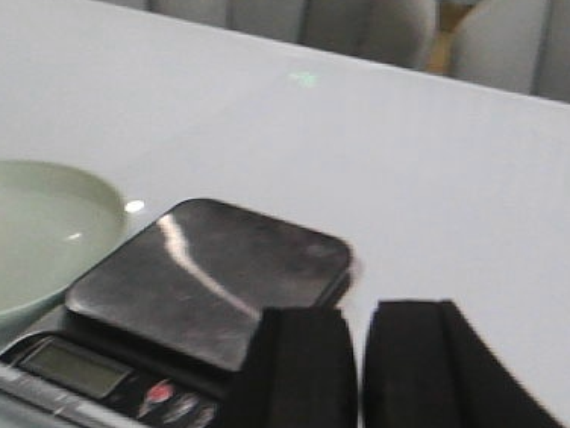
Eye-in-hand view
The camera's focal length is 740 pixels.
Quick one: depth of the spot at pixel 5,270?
0.514 m
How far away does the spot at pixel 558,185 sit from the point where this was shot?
0.665 m
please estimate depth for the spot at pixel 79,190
0.586 m
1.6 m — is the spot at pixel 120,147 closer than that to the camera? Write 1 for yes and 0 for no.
1
